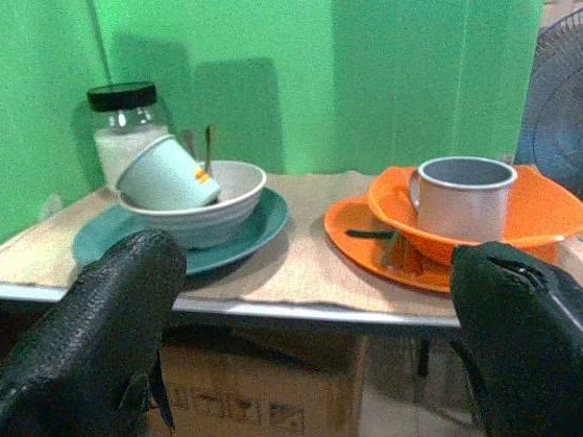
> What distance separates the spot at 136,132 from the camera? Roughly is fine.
56 centimetres
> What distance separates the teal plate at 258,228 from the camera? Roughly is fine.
45 centimetres
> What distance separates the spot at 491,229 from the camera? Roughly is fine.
37 centimetres
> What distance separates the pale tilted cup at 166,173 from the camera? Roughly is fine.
41 centimetres
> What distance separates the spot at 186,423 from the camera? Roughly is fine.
64 centimetres
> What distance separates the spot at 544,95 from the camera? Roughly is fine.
77 centimetres
